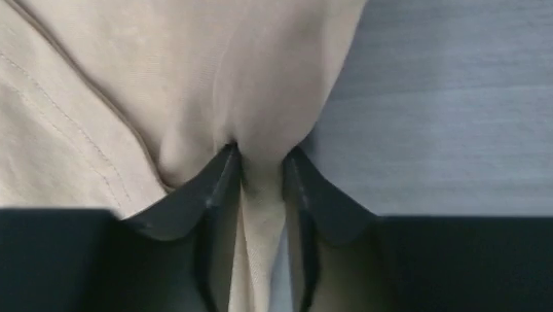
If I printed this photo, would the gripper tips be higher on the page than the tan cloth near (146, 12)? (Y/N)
N
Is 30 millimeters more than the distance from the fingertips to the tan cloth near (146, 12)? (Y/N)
N
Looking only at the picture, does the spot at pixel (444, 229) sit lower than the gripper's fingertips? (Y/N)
Y
